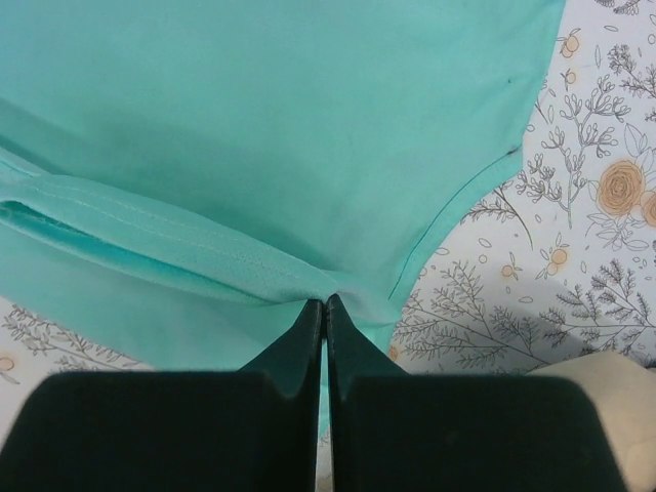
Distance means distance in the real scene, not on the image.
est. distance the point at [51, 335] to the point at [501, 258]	28.8 cm
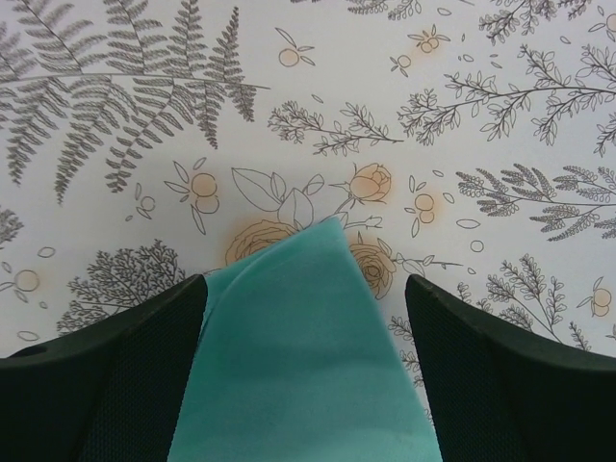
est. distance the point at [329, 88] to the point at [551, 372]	14.0 cm
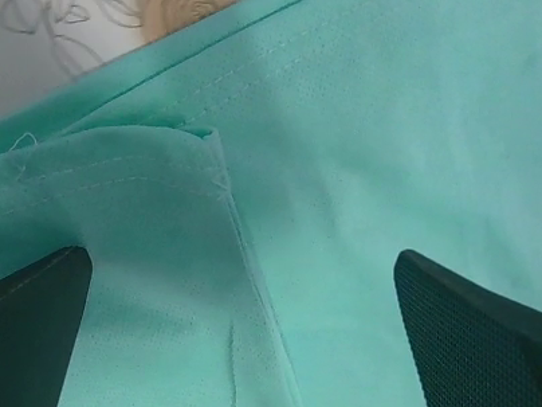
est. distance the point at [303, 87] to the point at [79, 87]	6.4 cm
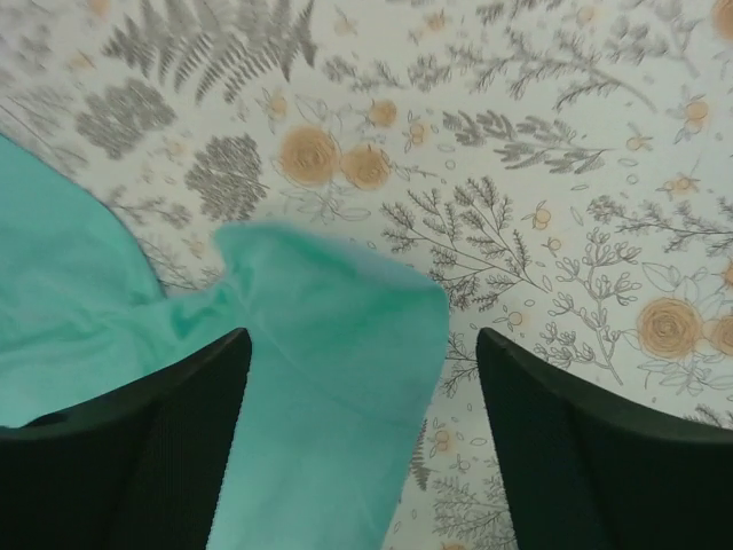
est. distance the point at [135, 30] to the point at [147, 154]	8.9 cm
